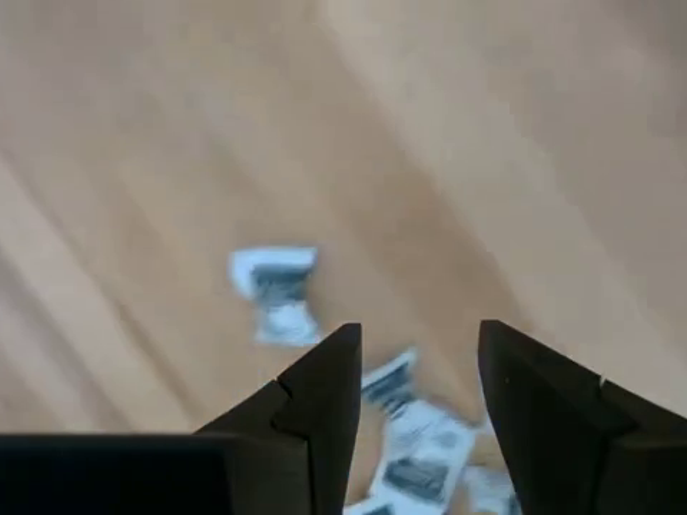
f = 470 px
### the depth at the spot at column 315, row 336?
9.6 in.

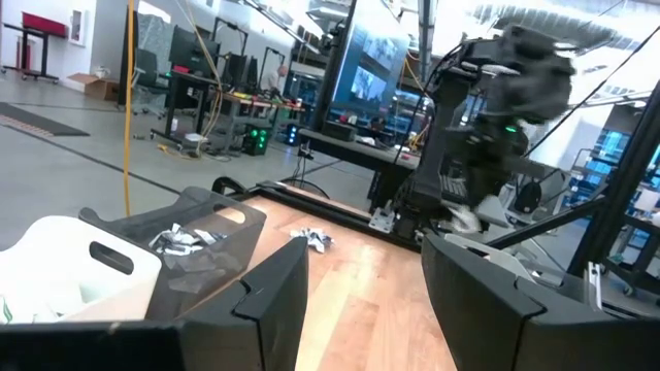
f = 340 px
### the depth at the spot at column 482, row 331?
2.8 in.

